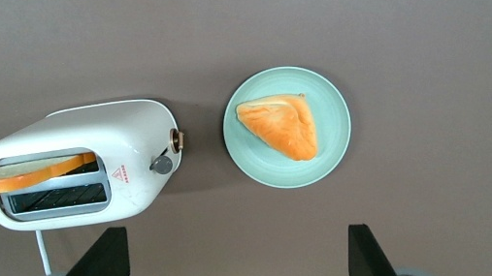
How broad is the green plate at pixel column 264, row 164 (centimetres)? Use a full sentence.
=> The breadth of the green plate at pixel column 264, row 164 is about 20.2 centimetres.
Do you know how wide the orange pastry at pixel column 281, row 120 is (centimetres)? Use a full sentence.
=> From the image, the width of the orange pastry at pixel column 281, row 120 is estimated at 9.5 centimetres.
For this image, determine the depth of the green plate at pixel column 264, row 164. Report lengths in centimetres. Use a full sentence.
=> The camera is separated from the green plate at pixel column 264, row 164 by 61.5 centimetres.
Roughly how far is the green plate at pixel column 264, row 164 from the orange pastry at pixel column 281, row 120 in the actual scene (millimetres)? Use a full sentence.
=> Measured in 3D, the distance from the green plate at pixel column 264, row 164 to the orange pastry at pixel column 281, row 120 is 96 millimetres.
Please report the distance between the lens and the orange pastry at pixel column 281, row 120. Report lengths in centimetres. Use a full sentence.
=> The orange pastry at pixel column 281, row 120 is at a depth of 56.2 centimetres.
